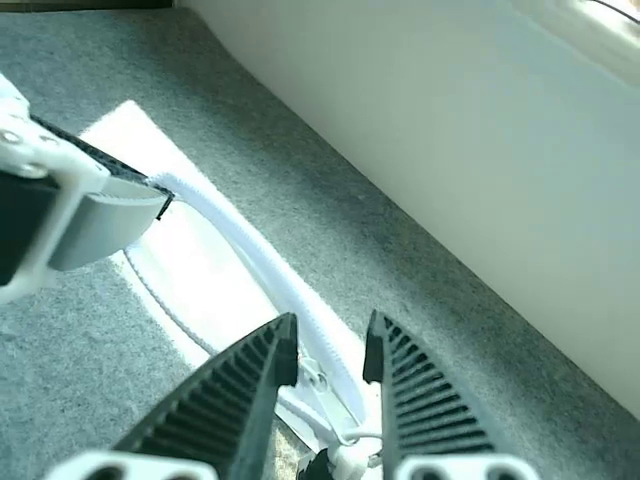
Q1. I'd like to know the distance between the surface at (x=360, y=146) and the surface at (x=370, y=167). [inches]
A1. Just about 1.1 inches.

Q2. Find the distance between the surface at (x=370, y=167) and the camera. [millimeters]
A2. The depth is 548 millimeters.

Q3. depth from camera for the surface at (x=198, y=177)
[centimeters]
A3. It's roughly 47.2 centimeters from the lens.

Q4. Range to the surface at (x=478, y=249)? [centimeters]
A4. Estimated at 49.3 centimeters.

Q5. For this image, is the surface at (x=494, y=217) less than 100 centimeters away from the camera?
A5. yep

